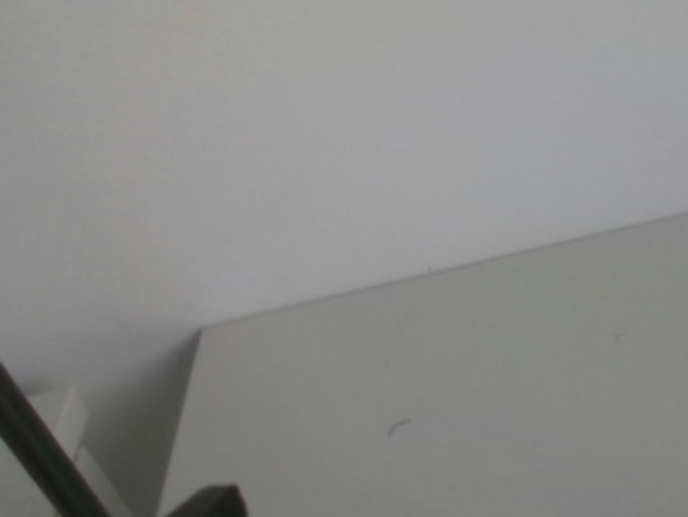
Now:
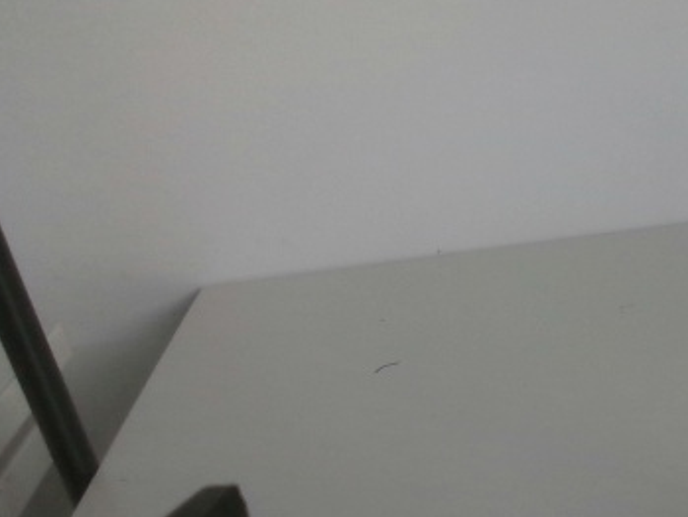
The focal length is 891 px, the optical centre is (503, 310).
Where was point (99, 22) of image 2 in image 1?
[54, 95]
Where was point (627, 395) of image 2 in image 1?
[635, 444]
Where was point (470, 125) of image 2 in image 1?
[447, 146]
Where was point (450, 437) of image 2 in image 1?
[472, 508]
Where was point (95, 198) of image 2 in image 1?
[81, 259]
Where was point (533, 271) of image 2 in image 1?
[527, 283]
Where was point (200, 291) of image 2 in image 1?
[201, 332]
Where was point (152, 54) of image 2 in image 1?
[114, 118]
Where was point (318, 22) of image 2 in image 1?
[279, 67]
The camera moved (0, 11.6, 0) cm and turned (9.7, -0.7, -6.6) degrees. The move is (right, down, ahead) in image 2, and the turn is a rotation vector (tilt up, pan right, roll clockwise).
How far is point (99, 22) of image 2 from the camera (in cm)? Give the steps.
In image 1: (54, 95)
Lens distortion: small
Corrected for the turn = (54, 95) rotated by (-9.7, 0.7, 6.6) degrees = (99, 203)
Shift in y = 203 - 22 = 181 px
Pixels from centre = 203 - 310 = -107 px
Depth = (focal length × move down - pixels from centre × move ahead) / shift = (891 × 11.6 - (-107) × 0) / 181 = (10335.6 - 0) / 181 = 10335.6 / 181 = 57.1 cm
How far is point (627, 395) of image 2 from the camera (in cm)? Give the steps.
In image 1: (635, 444)
Lens distortion: small
Corrected for the turn = (635, 444) rotated by (-9.7, 0.7, 6.6) degrees = (626, 620)
Shift in y = 620 - 395 = 225 px
Pixels from centre = 620 - 310 = 310 px
Depth = (focal length × move down - pixels from centre × move ahead) / shift = (891 × 11.6 - 310 × 0) / 225 = (10335.6 - 0) / 225 = 10335.6 / 225 = 45.9 cm
